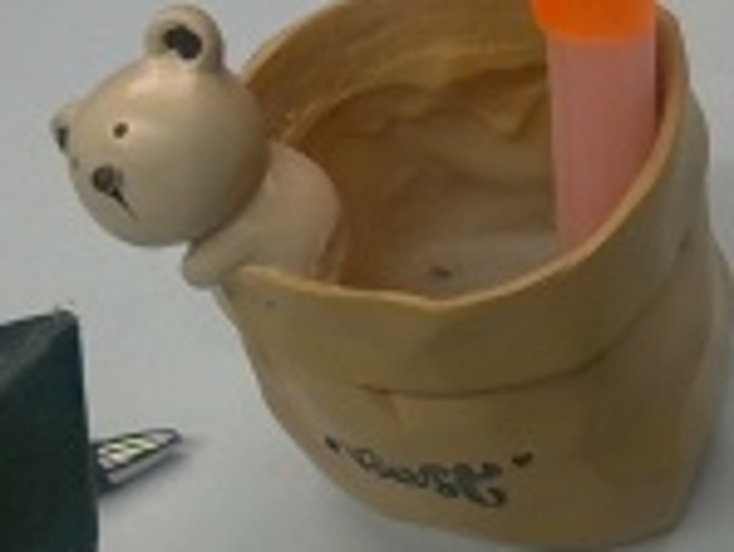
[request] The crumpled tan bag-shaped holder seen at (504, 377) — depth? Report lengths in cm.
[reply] about 14.0 cm
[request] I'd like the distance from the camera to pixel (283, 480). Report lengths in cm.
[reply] about 21.8 cm
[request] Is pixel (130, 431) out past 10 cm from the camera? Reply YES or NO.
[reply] YES
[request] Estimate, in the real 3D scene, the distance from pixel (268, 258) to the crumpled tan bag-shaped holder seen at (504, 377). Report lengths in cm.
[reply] about 3.5 cm
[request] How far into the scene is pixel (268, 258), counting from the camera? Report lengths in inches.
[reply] about 5.7 in
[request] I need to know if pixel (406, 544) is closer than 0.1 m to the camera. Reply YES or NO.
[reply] NO
